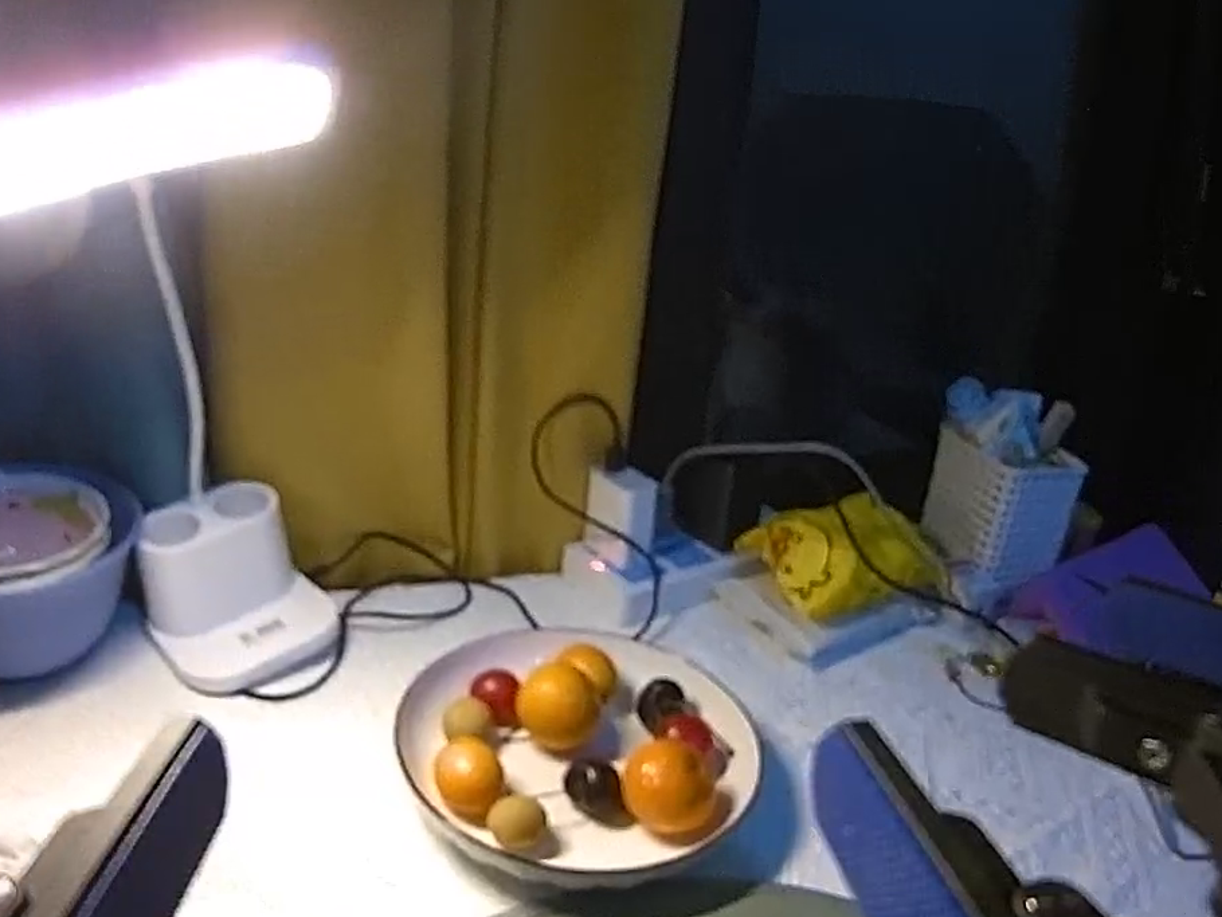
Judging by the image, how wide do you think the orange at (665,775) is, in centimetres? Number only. 4.1
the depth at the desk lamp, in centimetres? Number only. 46.2
